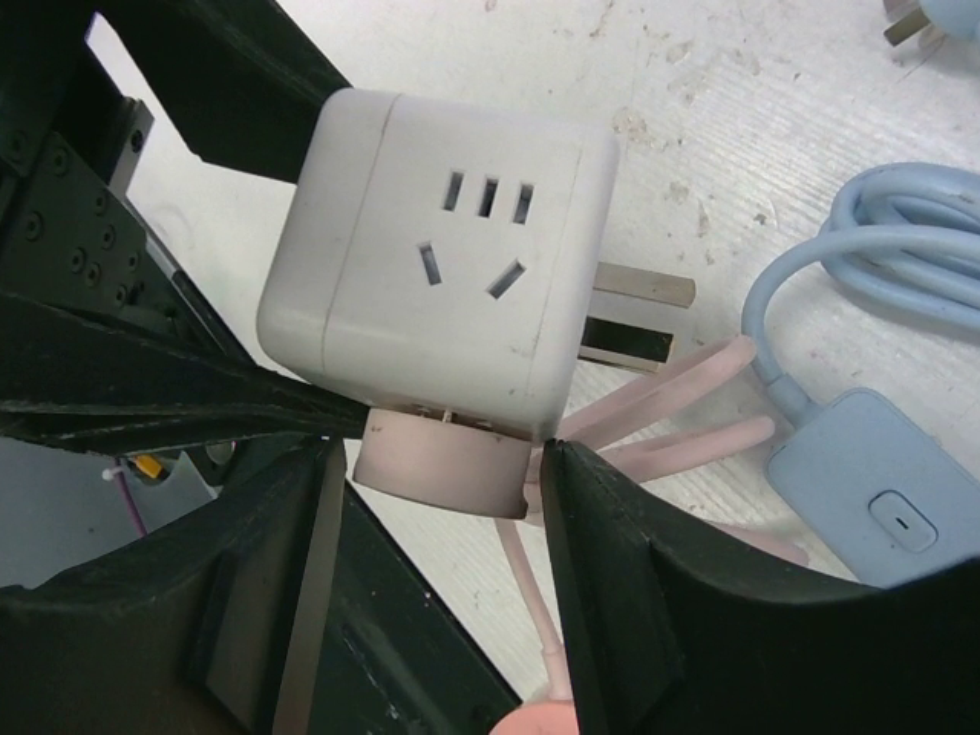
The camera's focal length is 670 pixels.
Are my finger tips less than 7 cm off from the white cube socket at x=423, y=305?
a. No b. Yes
b. Yes
